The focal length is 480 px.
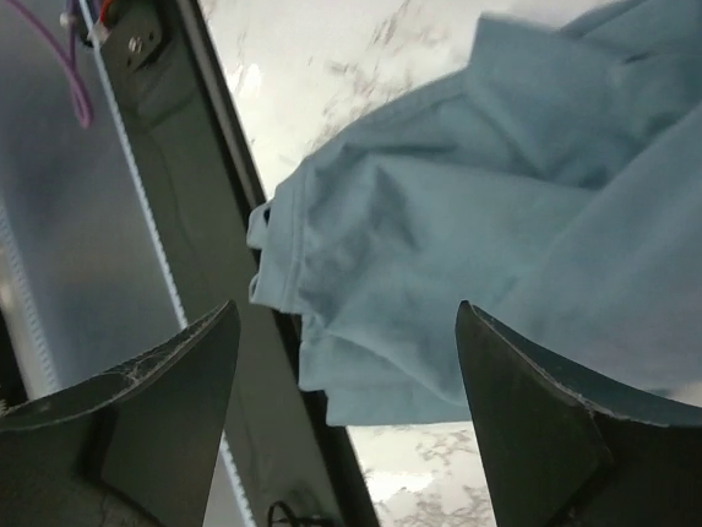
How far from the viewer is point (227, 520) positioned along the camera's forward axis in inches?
18.59

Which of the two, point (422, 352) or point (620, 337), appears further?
point (422, 352)

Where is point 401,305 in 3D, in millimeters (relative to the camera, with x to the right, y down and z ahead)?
(31, 26, 295)

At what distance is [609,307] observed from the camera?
20.4 centimetres

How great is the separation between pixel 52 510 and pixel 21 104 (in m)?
0.70

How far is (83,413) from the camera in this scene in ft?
0.24

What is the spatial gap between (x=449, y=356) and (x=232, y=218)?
0.21 metres

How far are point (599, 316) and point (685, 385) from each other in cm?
5.5

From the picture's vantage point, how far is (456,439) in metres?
0.30

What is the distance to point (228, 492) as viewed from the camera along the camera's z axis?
18.07 inches

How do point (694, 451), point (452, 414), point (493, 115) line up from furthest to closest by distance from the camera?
point (452, 414)
point (493, 115)
point (694, 451)

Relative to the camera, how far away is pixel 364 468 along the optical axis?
0.35 m

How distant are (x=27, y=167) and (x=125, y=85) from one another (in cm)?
28.1

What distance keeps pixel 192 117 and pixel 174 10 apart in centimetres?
8.6

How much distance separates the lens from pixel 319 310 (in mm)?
305

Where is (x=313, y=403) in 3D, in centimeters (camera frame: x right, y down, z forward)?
(-2.9, 10.9, 37.4)

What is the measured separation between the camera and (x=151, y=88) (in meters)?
0.42

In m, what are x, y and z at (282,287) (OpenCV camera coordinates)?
(-0.044, 0.015, 0.307)

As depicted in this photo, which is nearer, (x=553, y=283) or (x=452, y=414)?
(x=553, y=283)

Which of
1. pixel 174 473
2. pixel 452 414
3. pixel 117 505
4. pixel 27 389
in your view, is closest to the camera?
pixel 117 505

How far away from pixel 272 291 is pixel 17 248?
1.883ft

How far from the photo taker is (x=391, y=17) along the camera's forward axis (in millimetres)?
274

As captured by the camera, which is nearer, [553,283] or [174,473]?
[174,473]
